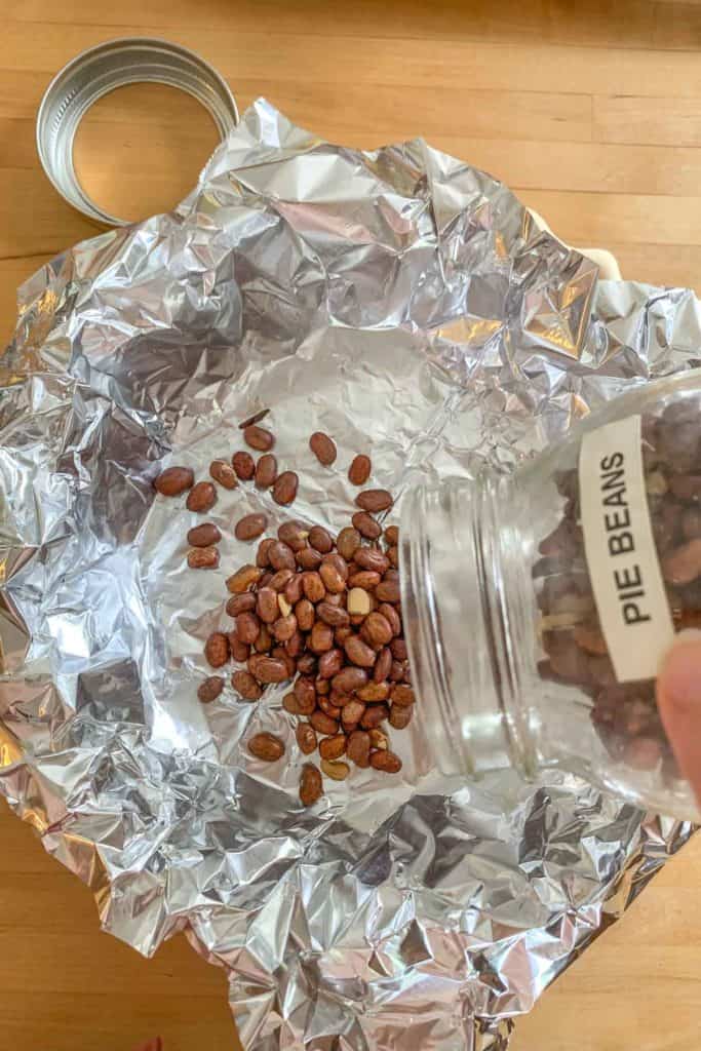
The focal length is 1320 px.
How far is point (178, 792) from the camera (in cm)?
39.7
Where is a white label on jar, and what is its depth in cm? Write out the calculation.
Position in the image: (623, 549)
Endpoints: (607, 425), (640, 676)
Size in the image = √((640 - 607)² + (676 - 425)²) = 253 px
True size ≈ 5.8 cm
Depth = focal length · true size / size in the image = 1320 · 5.8 / 253 = 30.3 cm
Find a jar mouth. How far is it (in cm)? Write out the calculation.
Position in the image: (459, 627)
Endpoints: (444, 484), (476, 775)
Size in the image = √((476 - 444)² + (775 - 484)²) = 293 px
True size ≈ 7.5 cm
Depth = focal length · true size / size in the image = 1320 · 7.5 / 293 = 33.8 cm
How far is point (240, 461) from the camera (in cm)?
42.6
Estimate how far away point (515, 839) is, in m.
0.391
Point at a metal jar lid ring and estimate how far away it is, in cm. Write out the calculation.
Position in the image: (104, 81)
Endpoints: (39, 148), (199, 55)
Size in the image = √((199 - 39)² + (148 - 55)²) = 185 px
True size ≈ 6.0 cm
Depth = focal length · true size / size in the image = 1320 · 6.0 / 185 = 42.8 cm
